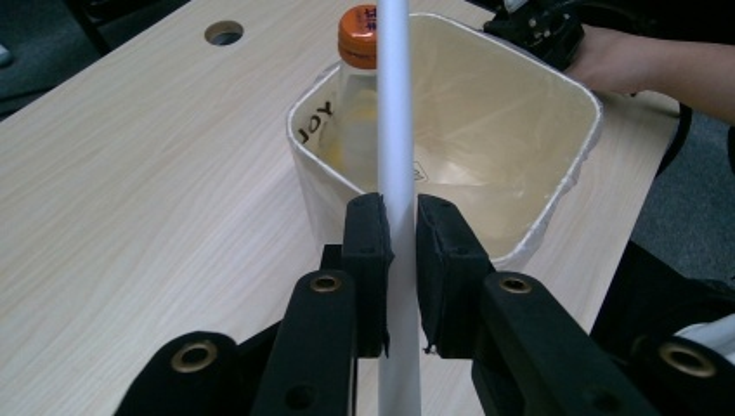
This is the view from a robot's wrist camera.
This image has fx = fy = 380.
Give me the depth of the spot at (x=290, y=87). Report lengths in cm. The spot at (x=290, y=87) sits about 43.6 cm away.
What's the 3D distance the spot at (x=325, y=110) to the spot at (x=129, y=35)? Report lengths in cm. They're about 150.7 cm apart.
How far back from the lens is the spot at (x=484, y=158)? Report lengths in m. About 0.340 m from the camera.
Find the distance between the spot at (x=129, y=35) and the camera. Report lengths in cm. It's roughly 136.9 cm from the lens.
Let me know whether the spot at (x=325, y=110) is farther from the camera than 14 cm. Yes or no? yes
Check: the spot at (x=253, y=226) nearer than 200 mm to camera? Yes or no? no
